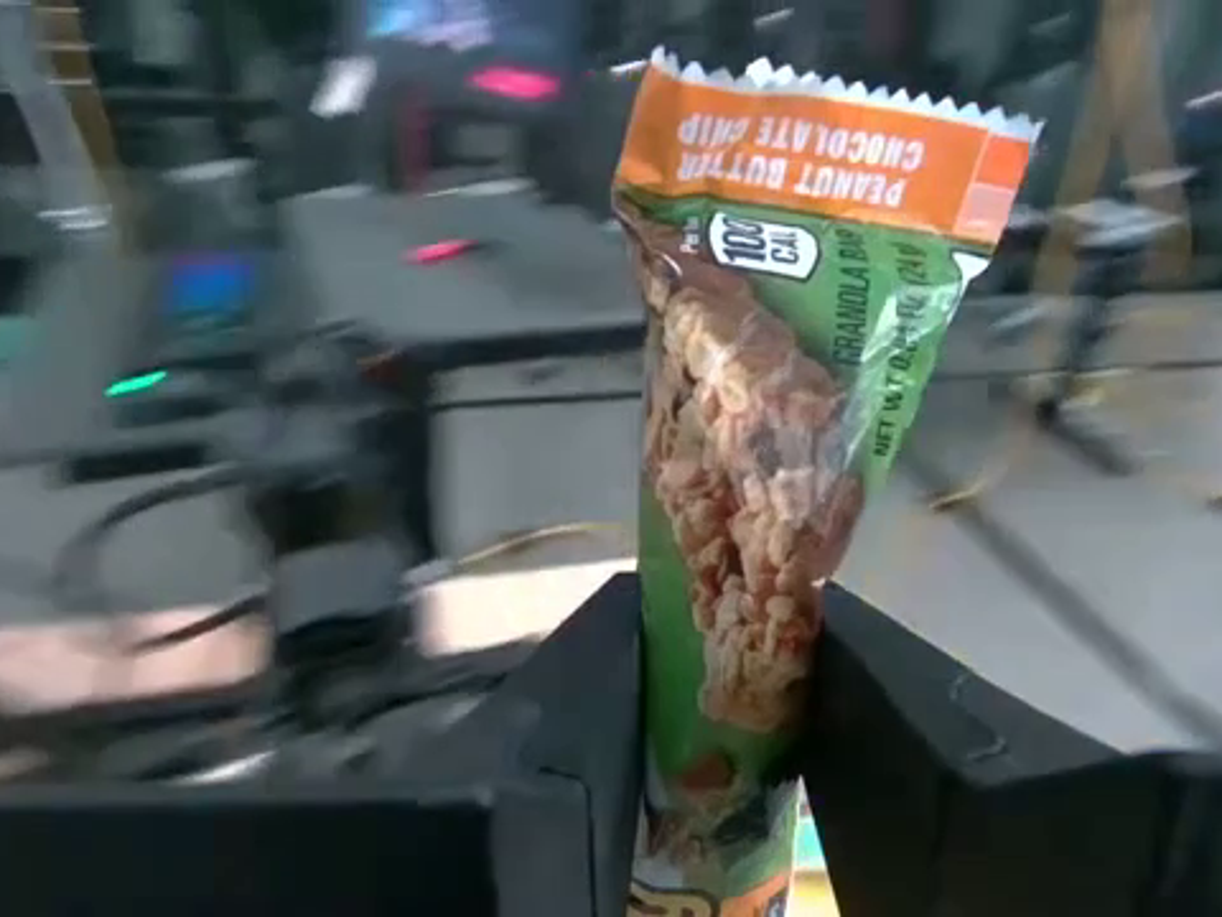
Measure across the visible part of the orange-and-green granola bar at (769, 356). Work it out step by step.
Real size ~ 8.0 cm
Endpoints: (646, 807), (845, 80)
Size in pixels = sqrt((845 - 646)**2 + (807 - 80)**2) = 754 px
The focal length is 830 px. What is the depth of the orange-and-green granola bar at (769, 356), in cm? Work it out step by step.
Depth = focal length * real size / size in pixels = 830 * 8.0 / 754 = 8.8 cm
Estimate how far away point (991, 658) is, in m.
1.915
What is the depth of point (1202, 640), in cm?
200.5
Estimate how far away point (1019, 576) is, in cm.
220.9
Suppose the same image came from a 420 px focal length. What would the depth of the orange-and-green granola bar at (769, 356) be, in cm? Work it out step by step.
Depth = focal length * real size / size in pixels = 420 * 8.0 / 754 = 4.5 cm
